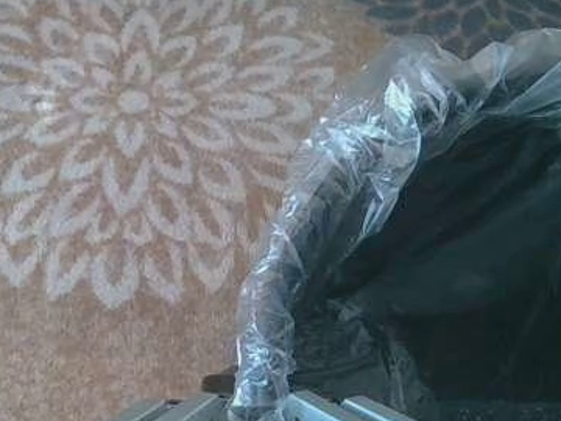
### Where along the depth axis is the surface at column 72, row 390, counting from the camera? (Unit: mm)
Around 450 mm.

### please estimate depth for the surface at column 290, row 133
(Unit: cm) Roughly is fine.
Roughly 62 cm from the viewpoint.

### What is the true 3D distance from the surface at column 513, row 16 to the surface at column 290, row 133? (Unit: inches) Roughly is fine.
I get 13 in.

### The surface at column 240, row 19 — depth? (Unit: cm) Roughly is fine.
Looks like 69 cm.

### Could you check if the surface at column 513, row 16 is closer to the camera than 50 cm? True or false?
false

